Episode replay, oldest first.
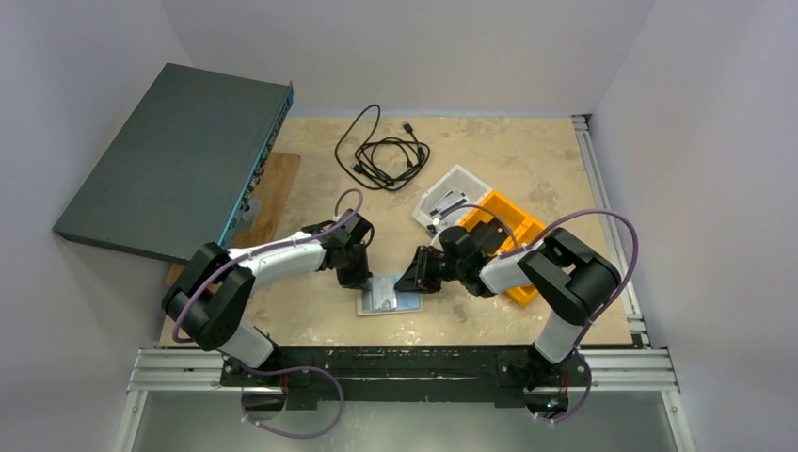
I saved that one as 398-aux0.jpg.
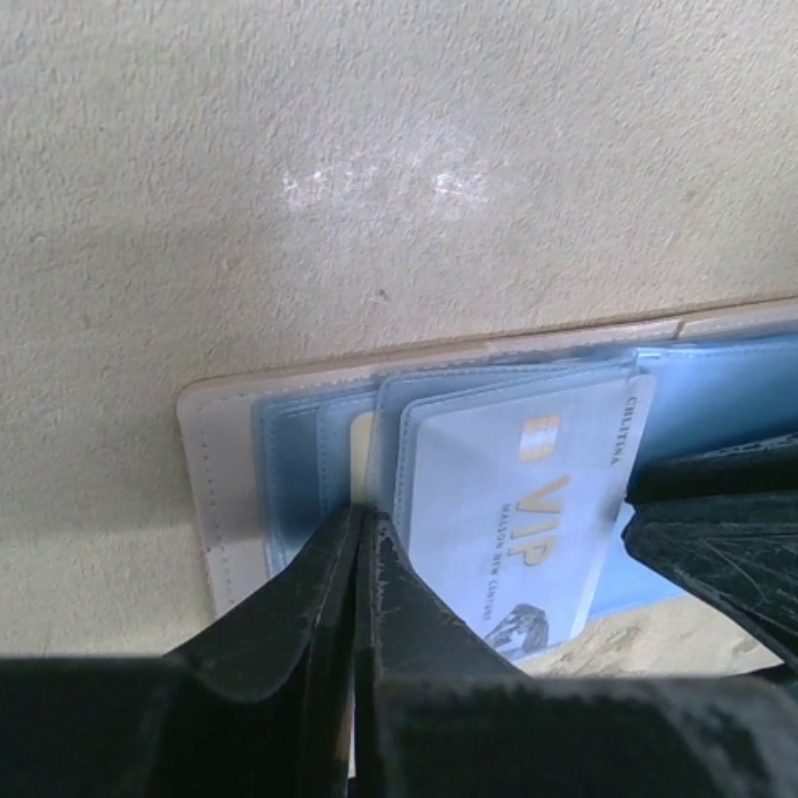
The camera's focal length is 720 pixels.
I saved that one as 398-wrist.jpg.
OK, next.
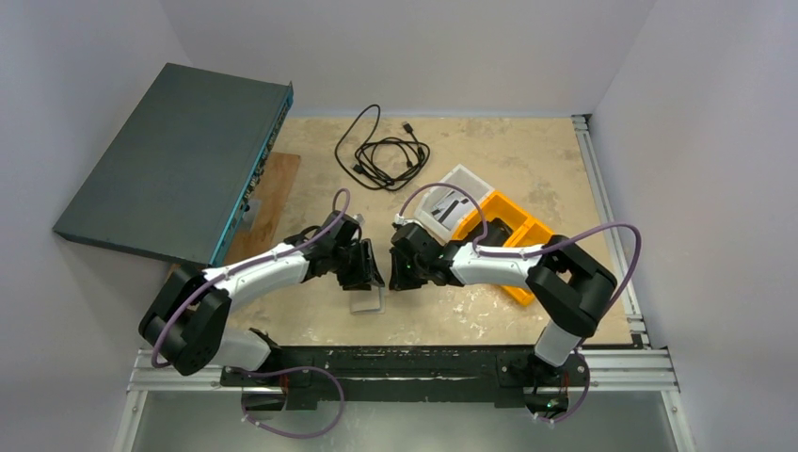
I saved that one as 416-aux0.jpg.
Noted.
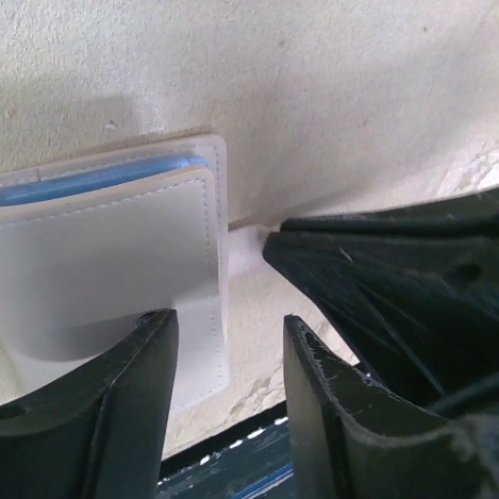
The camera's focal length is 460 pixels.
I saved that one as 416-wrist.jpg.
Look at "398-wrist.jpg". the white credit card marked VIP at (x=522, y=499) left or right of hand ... right
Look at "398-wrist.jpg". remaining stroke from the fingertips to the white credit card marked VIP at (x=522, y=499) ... 0.9 centimeters
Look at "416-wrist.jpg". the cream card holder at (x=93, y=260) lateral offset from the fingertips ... 3.6 centimeters left
